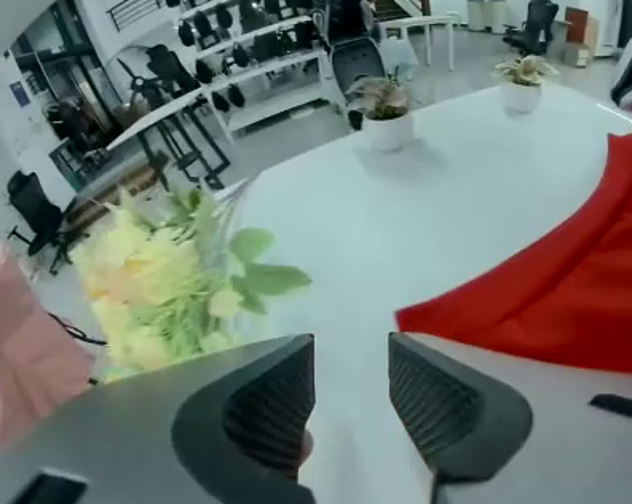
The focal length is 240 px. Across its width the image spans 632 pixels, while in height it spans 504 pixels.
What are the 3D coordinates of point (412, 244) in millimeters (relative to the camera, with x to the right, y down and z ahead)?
(77, -5, 183)

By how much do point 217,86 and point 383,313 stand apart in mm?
2824

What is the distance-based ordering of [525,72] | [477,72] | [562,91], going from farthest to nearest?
1. [477,72]
2. [562,91]
3. [525,72]

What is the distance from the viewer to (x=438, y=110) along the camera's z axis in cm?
29.5

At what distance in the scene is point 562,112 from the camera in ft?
0.699

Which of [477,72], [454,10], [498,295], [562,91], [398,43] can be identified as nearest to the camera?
[498,295]

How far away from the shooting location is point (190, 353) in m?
0.146

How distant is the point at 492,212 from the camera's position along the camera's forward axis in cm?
17.3

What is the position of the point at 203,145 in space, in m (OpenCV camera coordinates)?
(-1.500, -1.325, 2.851)

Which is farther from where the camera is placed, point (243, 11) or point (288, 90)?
point (288, 90)

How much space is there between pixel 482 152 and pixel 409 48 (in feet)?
7.207

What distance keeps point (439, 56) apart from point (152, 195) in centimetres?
477.3

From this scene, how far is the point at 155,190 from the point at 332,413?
312.9 cm

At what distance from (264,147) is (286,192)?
2360mm

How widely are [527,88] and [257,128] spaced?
301.9 centimetres

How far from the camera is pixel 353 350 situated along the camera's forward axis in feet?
0.502

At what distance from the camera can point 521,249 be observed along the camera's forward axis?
0.479 feet

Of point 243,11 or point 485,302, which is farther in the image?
point 243,11

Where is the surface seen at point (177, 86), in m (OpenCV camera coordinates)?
(-1.969, -2.139, 2.642)

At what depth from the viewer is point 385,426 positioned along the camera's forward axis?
122 mm

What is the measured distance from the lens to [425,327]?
0.144 meters

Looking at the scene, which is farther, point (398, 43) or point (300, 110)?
point (300, 110)

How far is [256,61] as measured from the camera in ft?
6.840
